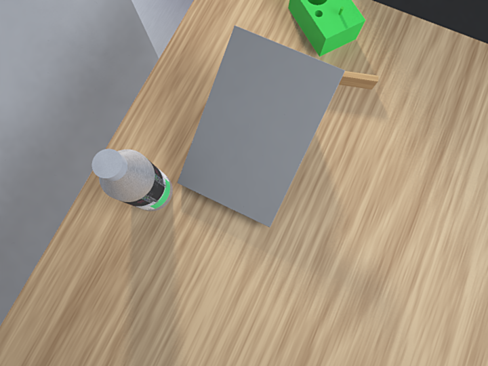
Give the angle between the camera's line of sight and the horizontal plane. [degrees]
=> 78 degrees
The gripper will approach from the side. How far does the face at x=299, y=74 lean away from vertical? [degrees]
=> 63 degrees
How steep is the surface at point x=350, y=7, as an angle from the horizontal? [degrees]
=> 0 degrees
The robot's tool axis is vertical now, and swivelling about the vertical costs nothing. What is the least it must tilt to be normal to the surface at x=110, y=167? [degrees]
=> 0 degrees
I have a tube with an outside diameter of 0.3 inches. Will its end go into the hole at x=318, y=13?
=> yes
